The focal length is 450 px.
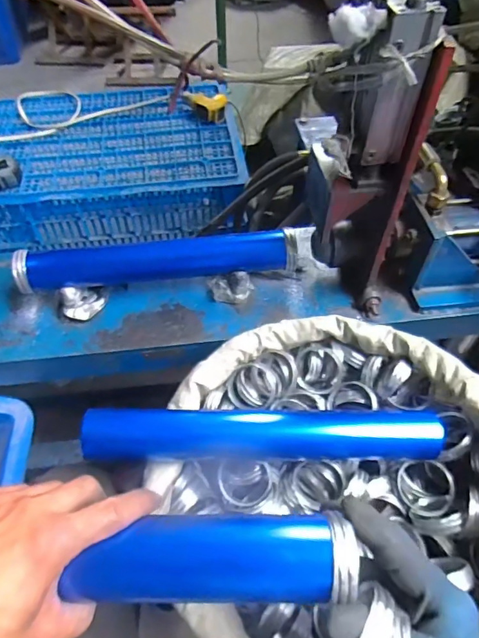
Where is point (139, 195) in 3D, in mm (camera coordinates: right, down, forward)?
(-220, -272, 986)

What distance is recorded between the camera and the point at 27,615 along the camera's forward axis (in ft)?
0.786

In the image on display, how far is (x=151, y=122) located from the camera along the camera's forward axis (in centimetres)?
110.7

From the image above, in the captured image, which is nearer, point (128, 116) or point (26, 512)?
point (26, 512)

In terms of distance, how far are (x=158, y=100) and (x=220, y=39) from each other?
32.00 inches

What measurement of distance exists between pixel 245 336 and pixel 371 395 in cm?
16.7

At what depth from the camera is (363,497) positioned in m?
0.477

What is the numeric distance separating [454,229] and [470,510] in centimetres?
34.3

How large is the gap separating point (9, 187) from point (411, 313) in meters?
0.841

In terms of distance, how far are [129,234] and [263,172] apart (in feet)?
1.226

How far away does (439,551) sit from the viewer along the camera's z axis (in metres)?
0.457

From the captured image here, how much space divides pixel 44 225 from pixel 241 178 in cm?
46.0

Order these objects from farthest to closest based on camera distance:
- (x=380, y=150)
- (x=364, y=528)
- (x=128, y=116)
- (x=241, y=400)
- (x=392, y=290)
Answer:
(x=128, y=116)
(x=392, y=290)
(x=241, y=400)
(x=380, y=150)
(x=364, y=528)

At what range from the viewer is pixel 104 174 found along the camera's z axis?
99.7 centimetres

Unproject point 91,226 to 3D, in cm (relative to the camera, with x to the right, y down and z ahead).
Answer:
(-34.3, -21.3, 103.8)

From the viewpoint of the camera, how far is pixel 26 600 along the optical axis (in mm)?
239

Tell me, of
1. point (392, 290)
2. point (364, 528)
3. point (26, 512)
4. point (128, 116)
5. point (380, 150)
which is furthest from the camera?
point (128, 116)

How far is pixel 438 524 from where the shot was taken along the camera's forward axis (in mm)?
447

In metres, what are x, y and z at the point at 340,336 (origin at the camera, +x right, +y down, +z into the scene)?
(0.124, 0.021, 0.551)

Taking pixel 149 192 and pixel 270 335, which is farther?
pixel 149 192

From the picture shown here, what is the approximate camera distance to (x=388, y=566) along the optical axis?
0.281 metres

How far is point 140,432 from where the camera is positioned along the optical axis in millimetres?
484

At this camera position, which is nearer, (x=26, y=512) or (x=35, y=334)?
(x=26, y=512)
